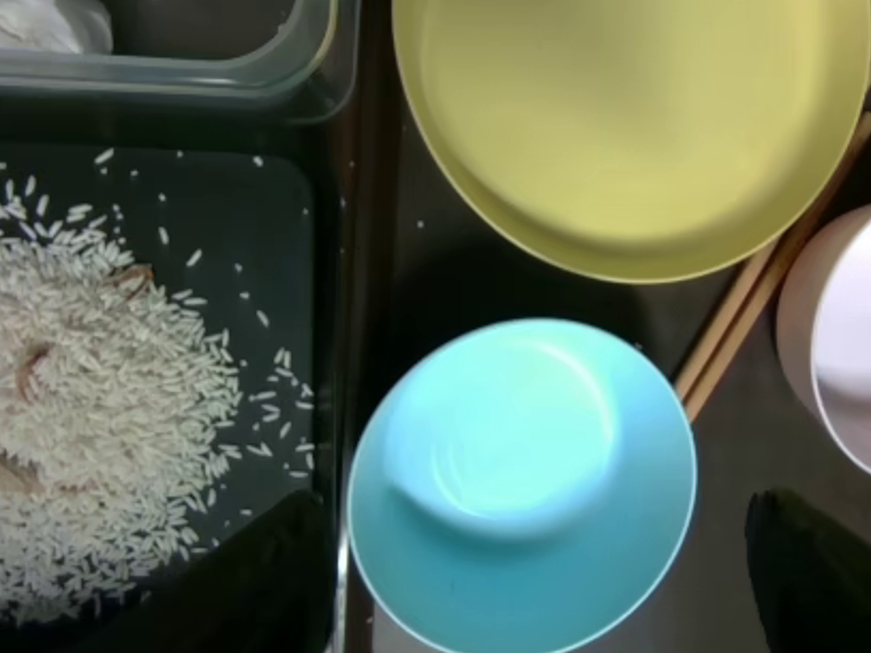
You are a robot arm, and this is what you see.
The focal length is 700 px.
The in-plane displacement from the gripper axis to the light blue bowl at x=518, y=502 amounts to 0.006 m to the left and 0.130 m down.
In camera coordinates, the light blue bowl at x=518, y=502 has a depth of 0.278 m.
